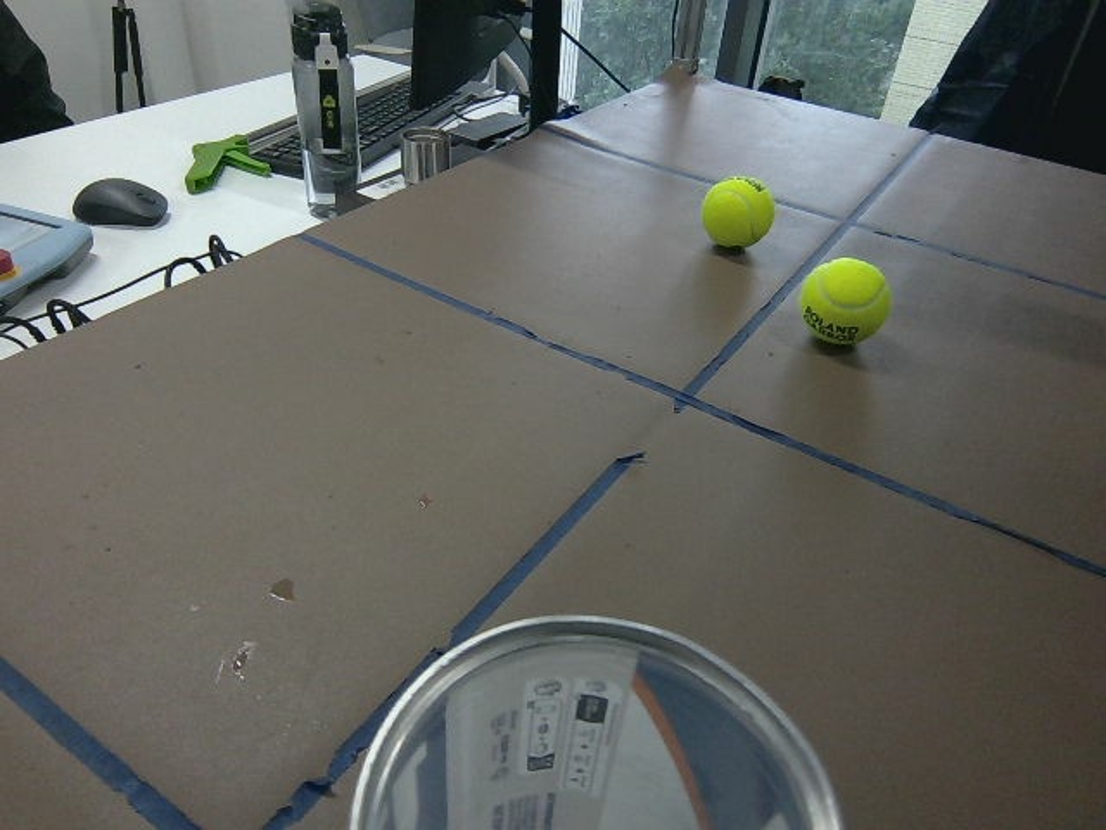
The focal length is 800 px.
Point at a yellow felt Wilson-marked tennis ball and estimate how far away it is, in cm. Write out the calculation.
Pixel: (847, 293)
Edges: (802, 315), (887, 287)
Size in pixels = √((887 - 802)² + (315 - 287)²) = 89 px
Real size ≈ 6.6 cm
Distance from the camera = focal length · real size / size in pixels = 800 · 6.6 / 89 = 59.3 cm
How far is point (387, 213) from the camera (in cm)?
78.5
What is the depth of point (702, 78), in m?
1.259
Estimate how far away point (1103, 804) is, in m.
0.351
